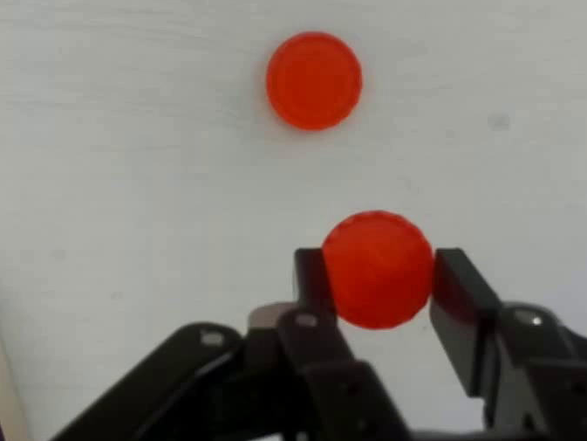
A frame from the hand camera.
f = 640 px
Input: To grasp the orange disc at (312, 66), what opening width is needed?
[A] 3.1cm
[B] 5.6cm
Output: A
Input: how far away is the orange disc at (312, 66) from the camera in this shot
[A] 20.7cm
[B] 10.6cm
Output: A
